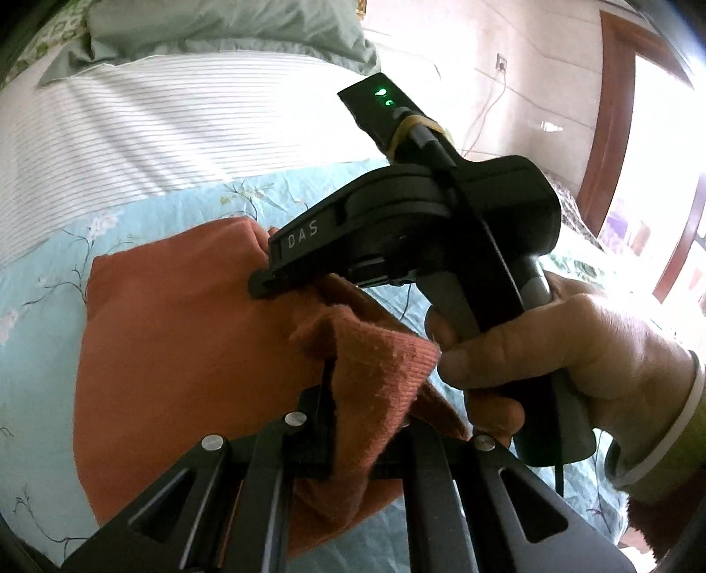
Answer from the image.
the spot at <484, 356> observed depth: 8.1 cm
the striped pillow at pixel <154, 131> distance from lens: 28.8 cm
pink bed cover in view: false
